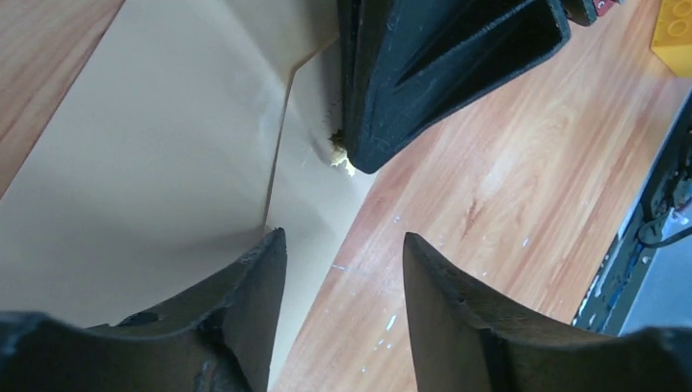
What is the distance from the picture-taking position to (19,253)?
110mm

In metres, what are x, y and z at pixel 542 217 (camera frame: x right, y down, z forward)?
(0.136, 0.015, 0.288)

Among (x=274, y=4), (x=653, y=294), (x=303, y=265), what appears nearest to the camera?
(x=274, y=4)

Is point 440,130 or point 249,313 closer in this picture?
point 249,313

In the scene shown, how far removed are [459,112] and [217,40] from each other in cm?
12.7

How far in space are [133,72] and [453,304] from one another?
10.5cm

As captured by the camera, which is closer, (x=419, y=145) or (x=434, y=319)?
(x=434, y=319)

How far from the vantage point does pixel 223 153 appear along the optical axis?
13.8 centimetres

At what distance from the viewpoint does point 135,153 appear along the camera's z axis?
0.122 meters

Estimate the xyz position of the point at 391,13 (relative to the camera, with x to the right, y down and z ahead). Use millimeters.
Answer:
(12, -46, 105)

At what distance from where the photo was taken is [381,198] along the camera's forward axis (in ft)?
0.618

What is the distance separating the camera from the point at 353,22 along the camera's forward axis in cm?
12.6

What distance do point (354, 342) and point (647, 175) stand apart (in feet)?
1.246

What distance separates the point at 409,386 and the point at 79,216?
189 mm

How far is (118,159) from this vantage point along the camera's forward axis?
0.392 ft

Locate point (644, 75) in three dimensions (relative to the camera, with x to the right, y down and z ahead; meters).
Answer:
(0.258, -0.104, 0.354)

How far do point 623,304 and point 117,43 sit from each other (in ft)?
1.663

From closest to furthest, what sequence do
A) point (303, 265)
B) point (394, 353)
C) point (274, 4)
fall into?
1. point (274, 4)
2. point (303, 265)
3. point (394, 353)

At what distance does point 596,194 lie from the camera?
340 millimetres

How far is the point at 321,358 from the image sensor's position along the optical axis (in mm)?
185

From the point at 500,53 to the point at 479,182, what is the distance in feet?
0.361

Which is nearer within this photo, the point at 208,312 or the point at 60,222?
the point at 208,312

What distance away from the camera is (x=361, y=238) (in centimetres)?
18.6
